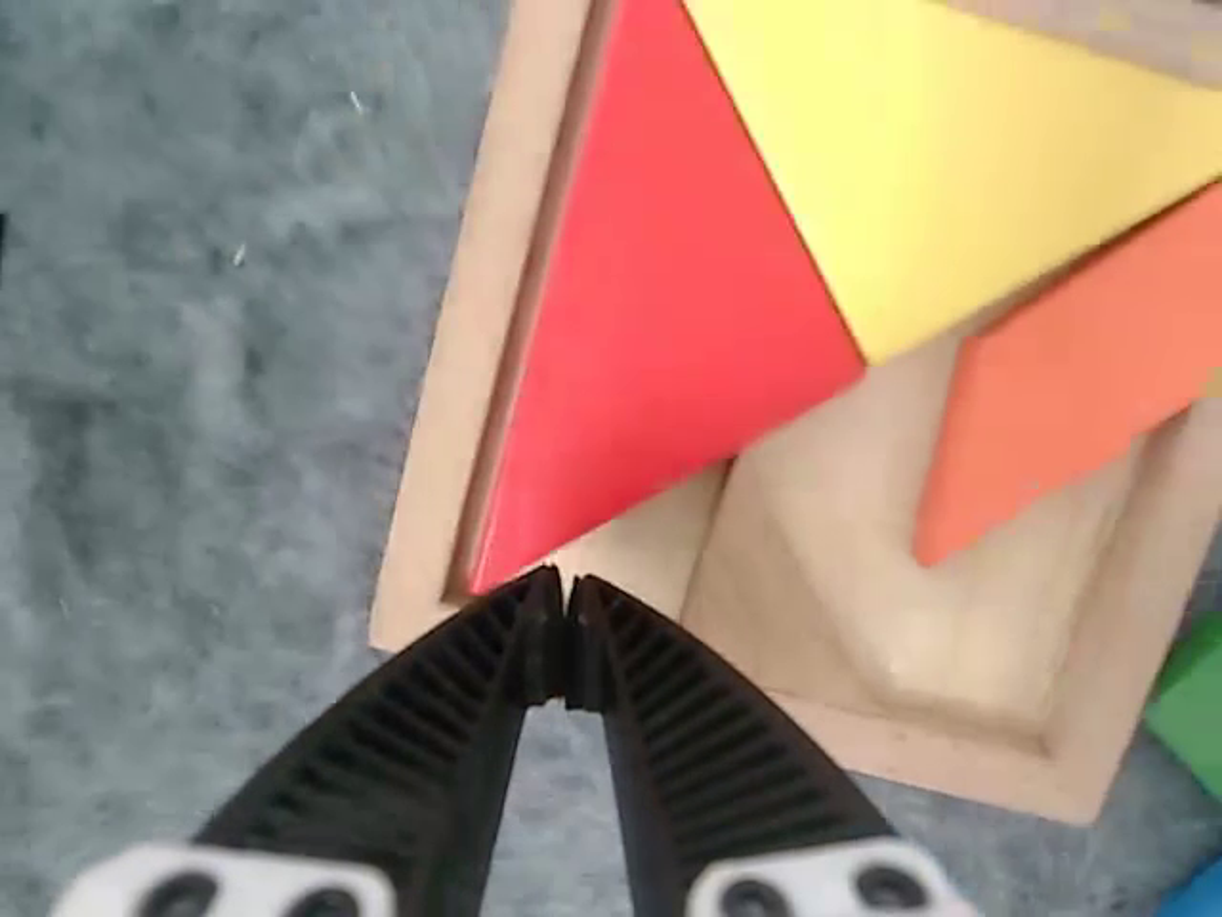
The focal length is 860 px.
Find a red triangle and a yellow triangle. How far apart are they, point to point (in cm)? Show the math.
Red triangle: pixel (690, 329), depth ≈ 12.5 cm
Yellow triangle: pixel (951, 151), depth ≈ 12.2 cm
Offset in the image plane ≈ 4.4 cm
Depth offset = 12.5 - 12.2 = 0.3 cm
Straight-line distance = √(offset in the image plane² + depth offset²) = √(4.4² + 0.3²) = 4.4 cm
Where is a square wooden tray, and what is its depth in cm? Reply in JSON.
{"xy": [986, 677], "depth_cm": 14.4}
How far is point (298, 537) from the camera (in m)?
0.140
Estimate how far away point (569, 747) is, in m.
0.147
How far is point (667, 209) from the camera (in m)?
0.122
